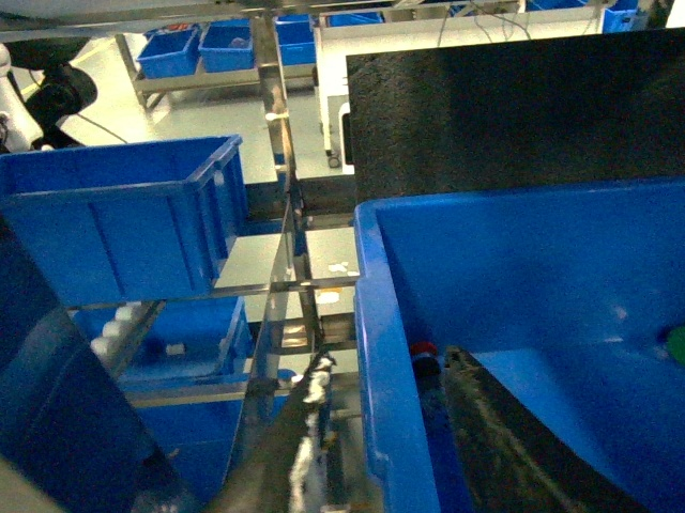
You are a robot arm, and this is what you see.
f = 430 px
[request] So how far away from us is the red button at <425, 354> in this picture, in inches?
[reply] 15.6 in
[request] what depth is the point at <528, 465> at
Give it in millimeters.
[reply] 66 mm
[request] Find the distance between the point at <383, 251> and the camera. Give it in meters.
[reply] 0.296 m
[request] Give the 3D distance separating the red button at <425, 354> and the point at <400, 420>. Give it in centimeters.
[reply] 22.3 cm
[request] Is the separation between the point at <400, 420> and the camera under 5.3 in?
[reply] no
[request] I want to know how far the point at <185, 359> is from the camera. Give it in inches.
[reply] 43.0 in
